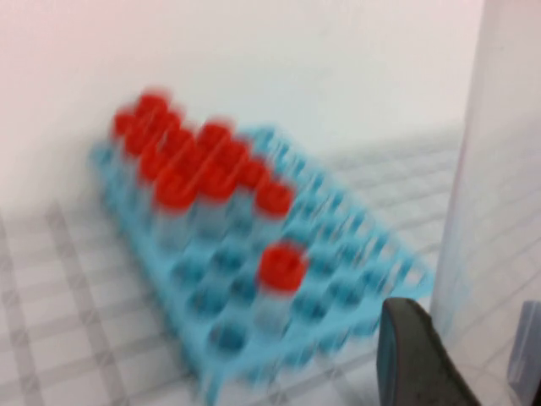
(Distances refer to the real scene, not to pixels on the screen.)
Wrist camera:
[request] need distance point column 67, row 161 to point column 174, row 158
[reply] 14.4 cm
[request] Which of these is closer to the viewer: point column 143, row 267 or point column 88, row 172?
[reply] Point column 143, row 267
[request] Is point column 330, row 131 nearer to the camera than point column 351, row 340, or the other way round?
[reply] Point column 351, row 340
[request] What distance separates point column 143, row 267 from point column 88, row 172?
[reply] 12.8 cm
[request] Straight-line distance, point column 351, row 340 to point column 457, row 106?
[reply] 46.7 cm
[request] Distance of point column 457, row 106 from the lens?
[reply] 74.0 cm
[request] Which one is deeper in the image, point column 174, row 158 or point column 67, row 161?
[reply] Point column 67, row 161
